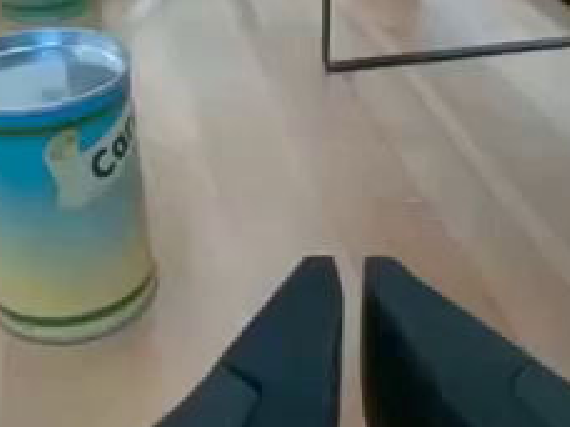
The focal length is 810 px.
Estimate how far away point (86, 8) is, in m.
0.60
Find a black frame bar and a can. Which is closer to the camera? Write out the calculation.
Black frame bar: pixel (408, 58), depth ≈ 51.5 cm
Can: pixel (36, 88), depth ≈ 28.0 cm
Compare the depths: 28.0 < 51.5
Closer: can
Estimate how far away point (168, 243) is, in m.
0.35
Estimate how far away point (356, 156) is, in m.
0.42
